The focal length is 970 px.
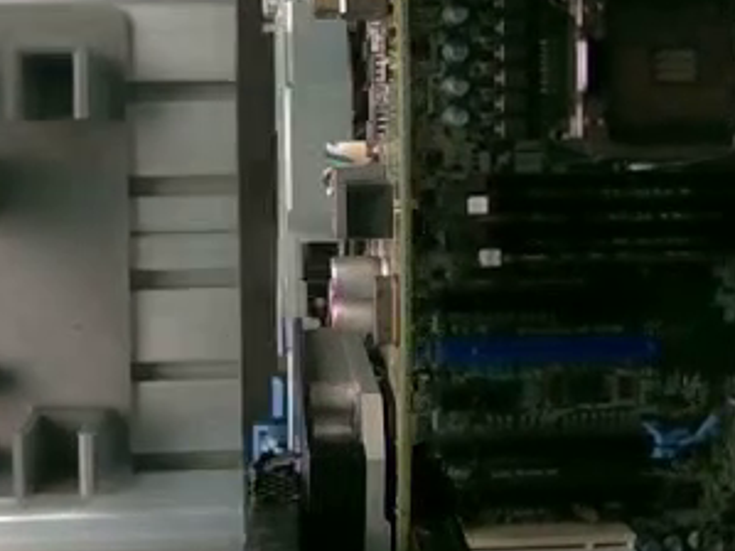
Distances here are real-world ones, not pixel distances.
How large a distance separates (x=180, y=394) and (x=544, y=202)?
0.17 m

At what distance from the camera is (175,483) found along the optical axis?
1.373ft

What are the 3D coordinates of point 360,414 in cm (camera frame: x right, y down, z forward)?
(-0.1, 2.0, 14.1)

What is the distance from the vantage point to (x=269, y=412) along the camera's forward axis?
40.9cm

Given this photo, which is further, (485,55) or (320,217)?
(485,55)

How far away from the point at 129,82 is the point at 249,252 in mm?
88

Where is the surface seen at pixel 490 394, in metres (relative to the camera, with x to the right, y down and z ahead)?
(0.050, 0.049, 0.412)

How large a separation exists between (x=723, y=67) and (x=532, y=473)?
18.7cm

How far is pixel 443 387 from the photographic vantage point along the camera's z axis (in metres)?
0.41

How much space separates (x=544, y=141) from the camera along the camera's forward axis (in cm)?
40.1

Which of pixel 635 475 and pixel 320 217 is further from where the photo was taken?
pixel 635 475

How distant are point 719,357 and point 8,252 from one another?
30.2cm

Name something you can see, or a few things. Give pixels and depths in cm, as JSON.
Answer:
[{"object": "gpu", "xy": [342, 544], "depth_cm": 13.6}]

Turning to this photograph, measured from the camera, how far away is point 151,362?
0.41 m

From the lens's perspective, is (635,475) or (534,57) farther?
(635,475)

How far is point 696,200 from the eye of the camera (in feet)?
1.34

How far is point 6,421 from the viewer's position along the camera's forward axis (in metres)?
0.40

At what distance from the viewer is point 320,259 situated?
9.71 inches
